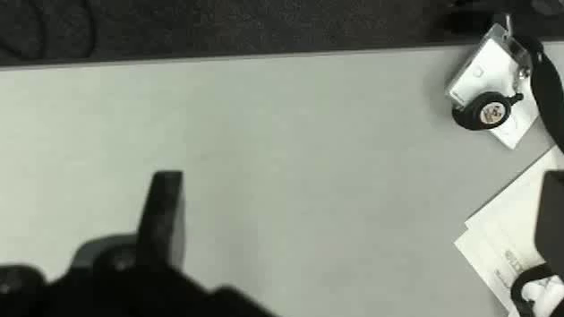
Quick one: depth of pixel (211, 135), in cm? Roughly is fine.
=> 50 cm
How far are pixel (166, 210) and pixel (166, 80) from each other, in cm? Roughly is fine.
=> 36 cm
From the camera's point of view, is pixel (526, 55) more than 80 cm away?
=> no
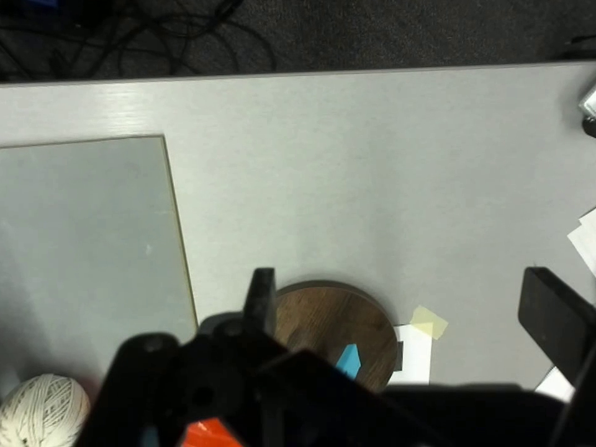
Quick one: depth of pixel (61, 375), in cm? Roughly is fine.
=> 49 cm
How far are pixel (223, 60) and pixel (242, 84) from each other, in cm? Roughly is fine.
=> 80 cm
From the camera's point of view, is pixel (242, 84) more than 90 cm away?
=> no
